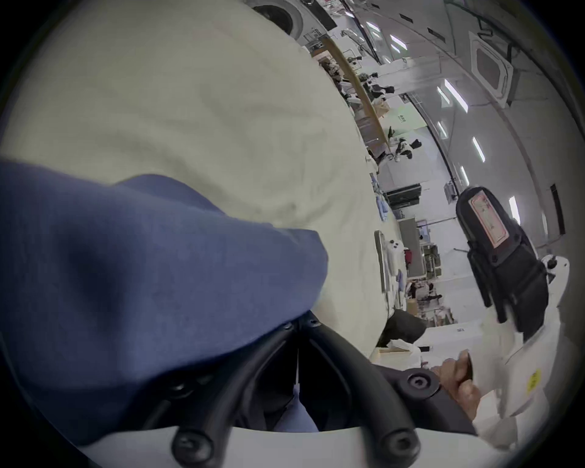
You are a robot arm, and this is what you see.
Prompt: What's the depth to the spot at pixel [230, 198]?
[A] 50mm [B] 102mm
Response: B

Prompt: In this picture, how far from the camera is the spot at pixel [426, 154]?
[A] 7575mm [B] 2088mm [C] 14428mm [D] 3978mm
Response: D

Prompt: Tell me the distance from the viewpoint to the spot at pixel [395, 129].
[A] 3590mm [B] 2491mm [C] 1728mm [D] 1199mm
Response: A

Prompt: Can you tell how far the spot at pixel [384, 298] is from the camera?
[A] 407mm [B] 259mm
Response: A

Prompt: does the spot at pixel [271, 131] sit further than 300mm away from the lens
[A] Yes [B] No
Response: B

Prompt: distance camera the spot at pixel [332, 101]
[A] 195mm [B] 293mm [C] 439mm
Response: C

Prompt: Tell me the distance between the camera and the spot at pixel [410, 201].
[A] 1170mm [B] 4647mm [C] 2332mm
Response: B

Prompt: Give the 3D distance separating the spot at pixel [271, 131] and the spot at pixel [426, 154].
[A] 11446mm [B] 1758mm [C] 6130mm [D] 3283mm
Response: C

